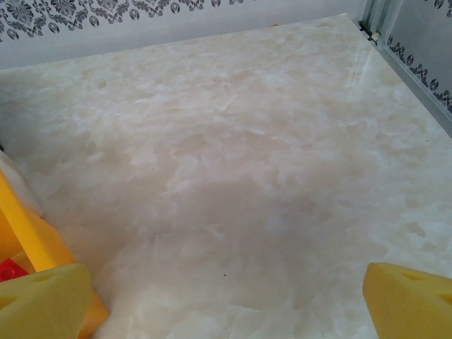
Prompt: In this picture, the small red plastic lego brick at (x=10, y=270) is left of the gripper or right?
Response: left

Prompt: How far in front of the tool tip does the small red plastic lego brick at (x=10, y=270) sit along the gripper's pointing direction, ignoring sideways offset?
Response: 7.5 cm

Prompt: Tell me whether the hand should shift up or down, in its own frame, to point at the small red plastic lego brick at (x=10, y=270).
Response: down

